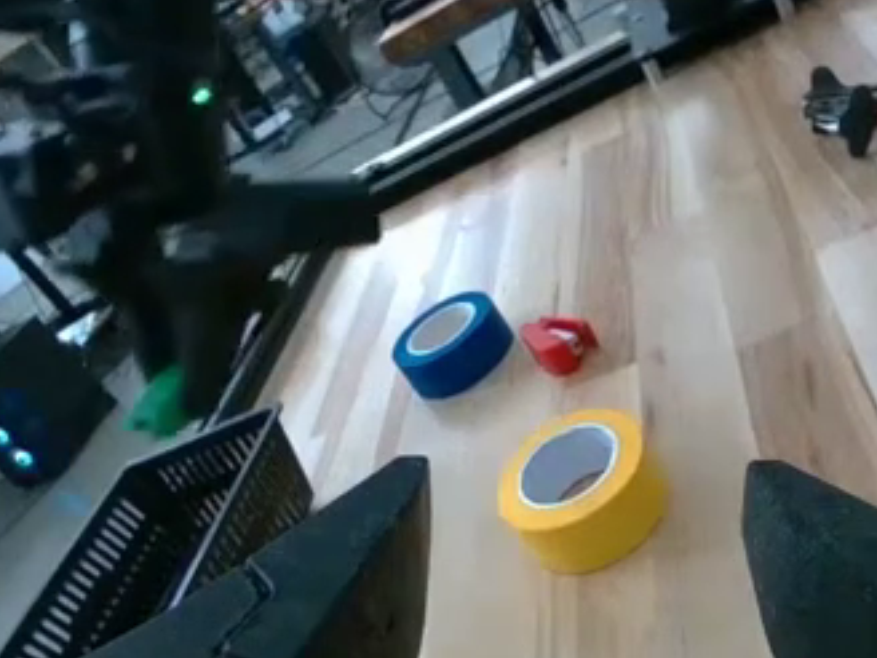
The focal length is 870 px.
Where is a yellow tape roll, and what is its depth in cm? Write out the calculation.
Location: (581, 480)
Endpoints: (515, 525), (644, 461)
Span in the image = sqrt((644 - 515)^2 + (525 - 461)^2) = 144 px
True span: about 5.2 cm
Depth = focal length * true span / span in the image = 870 * 5.2 / 144 = 31.4 cm
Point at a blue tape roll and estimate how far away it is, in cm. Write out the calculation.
Location: (455, 341)
Endpoints: (407, 379), (497, 312)
Span in the image = sqrt((497 - 407)^2 + (379 - 312)^2) = 112 px
True span: about 5.9 cm
Depth = focal length * true span / span in the image = 870 * 5.9 / 112 = 45.8 cm
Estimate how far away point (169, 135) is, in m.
0.331
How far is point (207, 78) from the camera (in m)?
0.340
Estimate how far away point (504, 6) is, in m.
1.783
